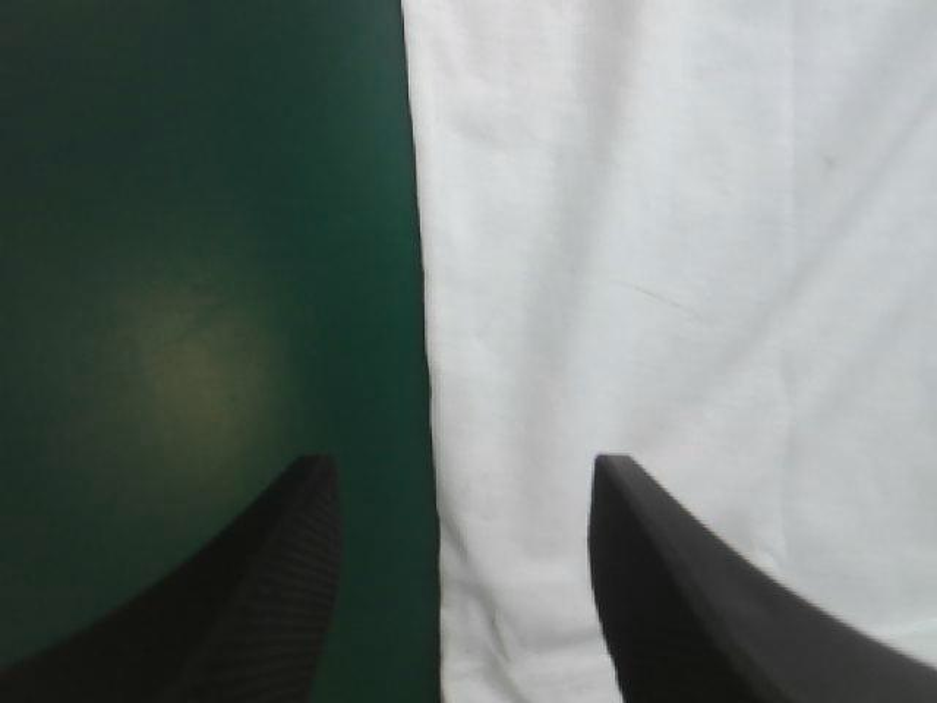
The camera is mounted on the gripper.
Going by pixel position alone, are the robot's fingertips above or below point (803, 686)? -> above
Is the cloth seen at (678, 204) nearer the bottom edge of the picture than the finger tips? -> no
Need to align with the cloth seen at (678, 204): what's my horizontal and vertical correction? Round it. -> 7 centimetres right and 2 centimetres up
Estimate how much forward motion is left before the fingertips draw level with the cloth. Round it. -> 13 centimetres
